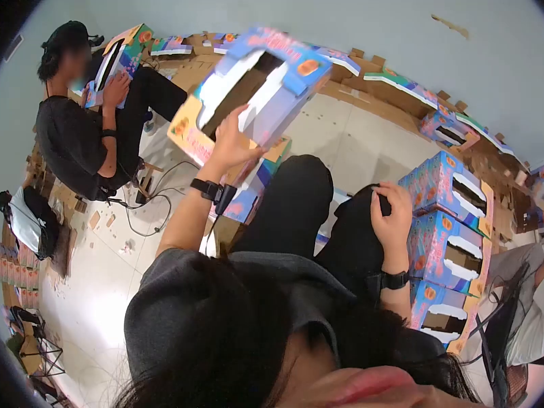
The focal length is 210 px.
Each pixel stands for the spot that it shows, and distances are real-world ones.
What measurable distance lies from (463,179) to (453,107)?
636 mm

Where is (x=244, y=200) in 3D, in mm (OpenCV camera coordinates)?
(-92, -11, 696)

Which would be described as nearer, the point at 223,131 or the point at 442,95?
the point at 223,131

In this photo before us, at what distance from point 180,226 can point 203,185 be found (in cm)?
9.3

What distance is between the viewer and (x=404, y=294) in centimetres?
33.1

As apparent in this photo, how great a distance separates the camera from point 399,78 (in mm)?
870

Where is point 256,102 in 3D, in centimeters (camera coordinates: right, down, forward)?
(-3.9, -23.1, 43.4)

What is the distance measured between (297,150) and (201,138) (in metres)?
0.705

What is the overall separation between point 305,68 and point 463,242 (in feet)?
2.601

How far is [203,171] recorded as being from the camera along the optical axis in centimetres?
40.9

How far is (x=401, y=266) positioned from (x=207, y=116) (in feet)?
1.800

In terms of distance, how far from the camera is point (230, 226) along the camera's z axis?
1.628 feet

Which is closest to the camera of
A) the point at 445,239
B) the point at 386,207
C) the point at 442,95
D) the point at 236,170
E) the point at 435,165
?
the point at 386,207

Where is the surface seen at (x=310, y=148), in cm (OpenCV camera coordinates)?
(20.8, -30.4, 109.1)

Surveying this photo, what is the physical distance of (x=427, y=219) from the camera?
24.26 inches

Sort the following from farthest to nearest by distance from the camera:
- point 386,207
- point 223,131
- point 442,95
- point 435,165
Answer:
point 442,95, point 435,165, point 223,131, point 386,207

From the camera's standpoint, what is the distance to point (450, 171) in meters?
0.580

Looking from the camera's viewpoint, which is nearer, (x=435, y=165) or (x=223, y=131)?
(x=223, y=131)

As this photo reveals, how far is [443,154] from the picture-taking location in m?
0.599

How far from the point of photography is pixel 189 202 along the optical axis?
369mm

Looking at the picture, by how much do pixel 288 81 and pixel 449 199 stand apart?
2.248 feet

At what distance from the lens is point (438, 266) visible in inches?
19.82

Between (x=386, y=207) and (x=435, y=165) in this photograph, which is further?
(x=435, y=165)
